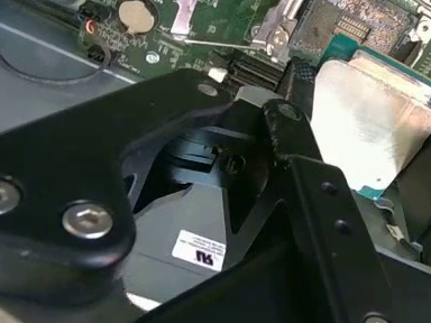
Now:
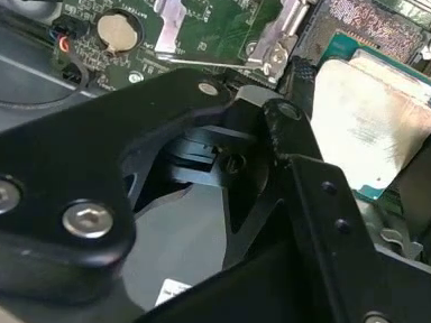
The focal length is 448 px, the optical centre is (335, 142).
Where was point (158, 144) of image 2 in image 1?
on the gripper
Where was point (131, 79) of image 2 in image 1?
[148, 59]
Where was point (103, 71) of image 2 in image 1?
[123, 51]
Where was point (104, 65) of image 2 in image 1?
[124, 46]
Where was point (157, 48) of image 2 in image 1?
[173, 30]
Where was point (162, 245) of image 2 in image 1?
[177, 202]
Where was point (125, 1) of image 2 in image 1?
out of view
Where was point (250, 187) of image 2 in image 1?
on the gripper
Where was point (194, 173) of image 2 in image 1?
on the gripper
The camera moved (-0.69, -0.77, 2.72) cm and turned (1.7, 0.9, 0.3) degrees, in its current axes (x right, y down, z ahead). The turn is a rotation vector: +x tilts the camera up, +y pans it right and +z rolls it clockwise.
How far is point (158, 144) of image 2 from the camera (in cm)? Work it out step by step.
Same point in image 1: it moves with the camera, so can't triangulate
Depth by eye ~ 8.7 cm
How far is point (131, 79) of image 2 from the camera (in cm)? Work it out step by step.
Same point in image 1: (148, 59)
Lens distortion: small
Without the rotation = (148, 59) rotated by (-1.7, -0.9, -0.3) degrees = (140, 73)
Disparity in x = 140 - 131 = 9 px, too small to triangulate
Depth by eye ~ 24.3 cm
